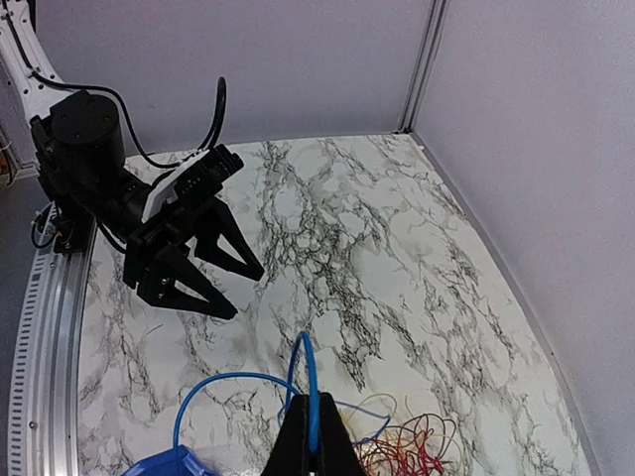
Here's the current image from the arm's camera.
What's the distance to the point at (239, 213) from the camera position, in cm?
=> about 58.9 cm
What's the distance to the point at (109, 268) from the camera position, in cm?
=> about 49.1 cm
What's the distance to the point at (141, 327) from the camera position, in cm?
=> about 43.6 cm
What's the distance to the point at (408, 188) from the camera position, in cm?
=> about 67.2 cm
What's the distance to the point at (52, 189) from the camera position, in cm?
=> about 44.0 cm
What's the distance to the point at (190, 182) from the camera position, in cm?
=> about 23.6 cm
